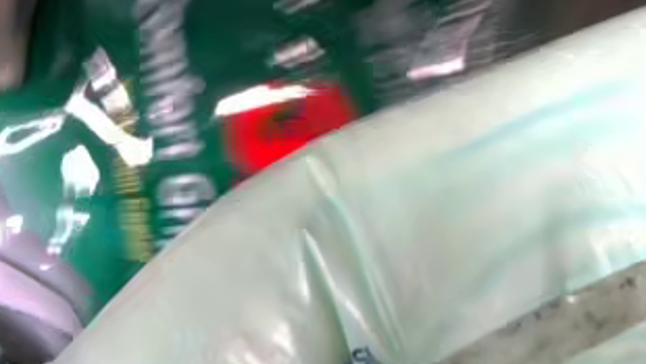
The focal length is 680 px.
1. What's the depth of pixel 213,80 in this frame in centimetres? Leave out the unit.
19.8
2. How far does pixel 44,238 sit from pixel 467,30 in centimetres? Leave out the unit.
13.2
3. Let me know the depth of pixel 32,146. I need it in centimetres. Leave out the unit.
19.3
4. Kindly provide the distance between pixel 328,67 and pixel 494,55. I need it in centimetres. Leave out the unit.
5.1
